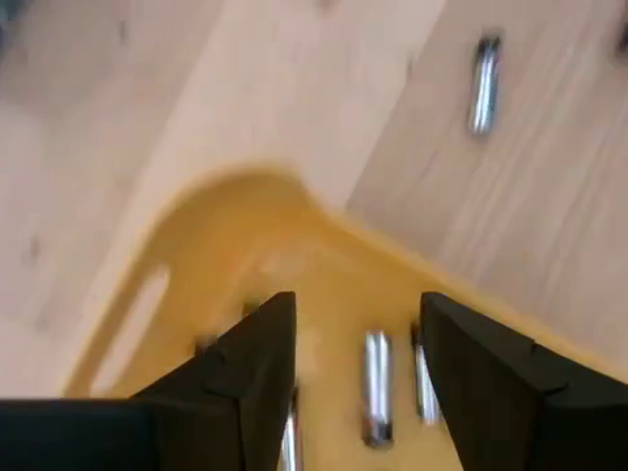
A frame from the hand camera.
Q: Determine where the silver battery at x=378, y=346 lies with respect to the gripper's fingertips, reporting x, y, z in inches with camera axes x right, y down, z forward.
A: (0.6, 1.2, 3.5)
